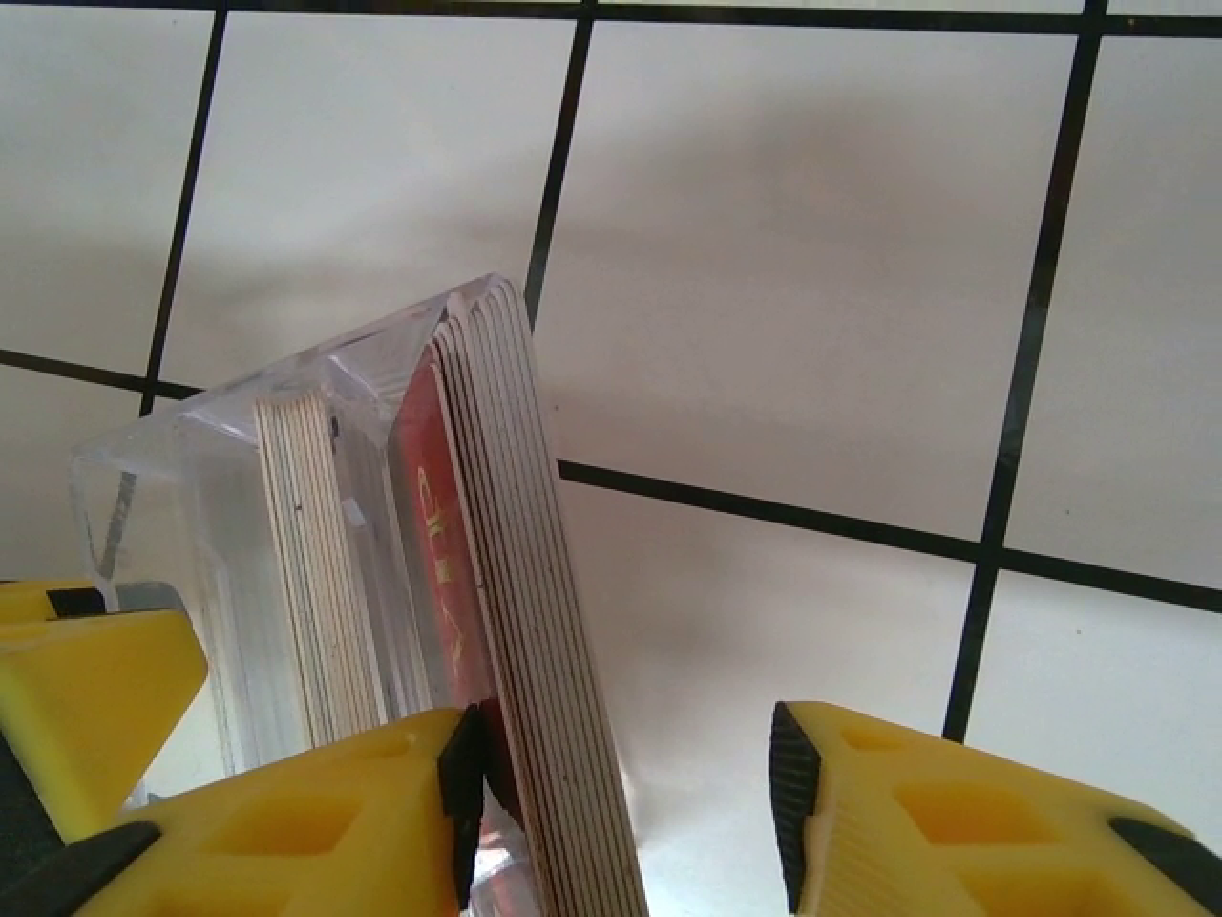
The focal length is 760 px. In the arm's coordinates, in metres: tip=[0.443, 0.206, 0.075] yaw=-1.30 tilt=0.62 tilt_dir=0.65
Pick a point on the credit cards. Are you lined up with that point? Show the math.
Credit cards: pixel (516, 554)
Spot straight below the gripper: (627, 745)
Offset right in the picture: about -0.009 m
Offset up in the picture: about 0.023 m
Picture right, in the arm's axes = (cos(yaw), sin(yaw)) = (cos(-1.30), sin(-1.30)) = (0.267, -0.964)
Picture up, in the arm's axes = (-sin(yaw), cos(yaw)) = (0.964, 0.267)
Move = offset right * picture right + offset up * picture up = -0.009 * (0.267, -0.964) + 0.023 * (0.964, 0.267) = (0.020, 0.015) m
Goal = tip + move = (0.443, 0.206) + (0.020, 0.015) = (0.463, 0.221) m
Distance to move = sqrt(0.020^2 + 0.015^2) = 0.025 m
Lined up (within 0.02 m)? 0.025 >= 0.02, so no
